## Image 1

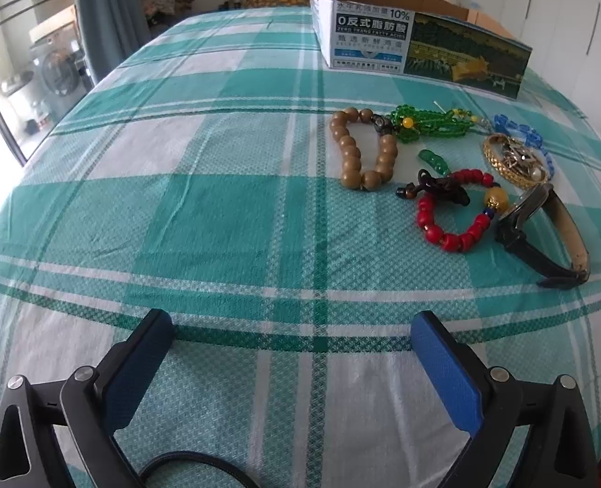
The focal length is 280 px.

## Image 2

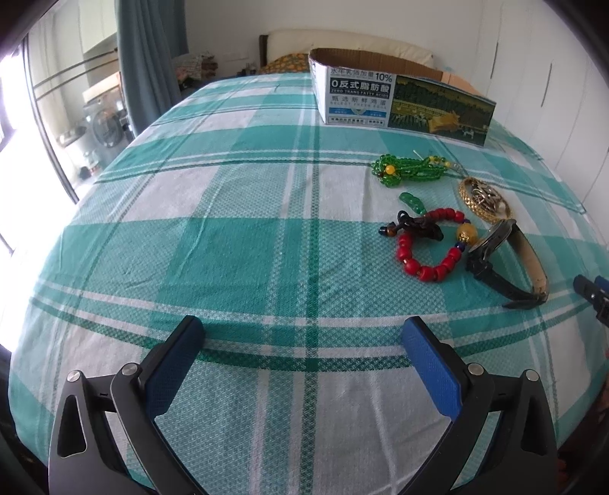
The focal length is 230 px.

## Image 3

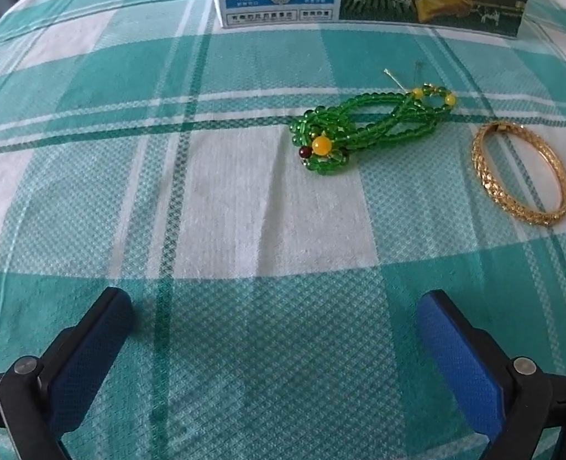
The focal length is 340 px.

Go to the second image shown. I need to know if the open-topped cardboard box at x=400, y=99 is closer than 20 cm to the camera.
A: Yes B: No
B
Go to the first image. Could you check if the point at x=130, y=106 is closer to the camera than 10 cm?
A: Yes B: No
B
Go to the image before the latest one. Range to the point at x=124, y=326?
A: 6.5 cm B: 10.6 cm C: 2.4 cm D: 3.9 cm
B
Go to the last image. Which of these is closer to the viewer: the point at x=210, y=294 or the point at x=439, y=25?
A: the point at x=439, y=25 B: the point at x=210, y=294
B
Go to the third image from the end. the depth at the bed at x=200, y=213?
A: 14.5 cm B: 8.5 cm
A
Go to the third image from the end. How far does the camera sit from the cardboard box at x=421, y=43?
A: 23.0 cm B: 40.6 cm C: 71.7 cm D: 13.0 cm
A
